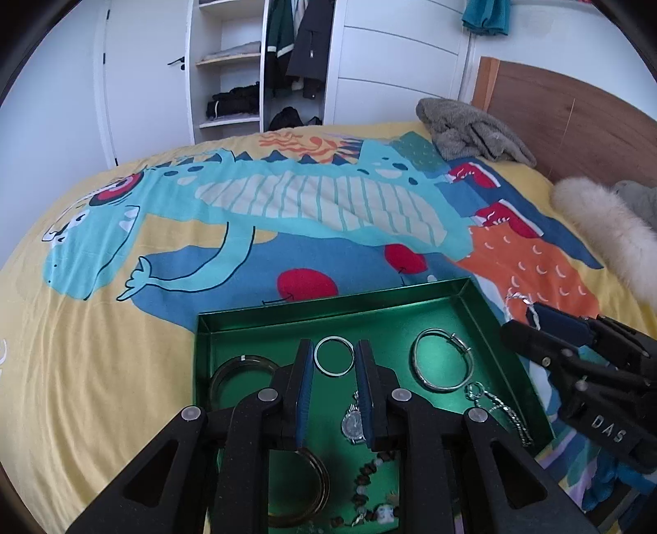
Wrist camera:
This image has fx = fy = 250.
more distant of the green tray located at (263,318) / the point at (401,422):
green tray located at (263,318)
shallower of the watch located at (353,425) and the point at (526,281):
watch located at (353,425)
the point at (155,290) vs the point at (137,384) farther:
point at (155,290)
closer one (the point at (290,277), the point at (501,234)):
point at (290,277)
the point at (395,239) depth from viewpoint (cm):
33
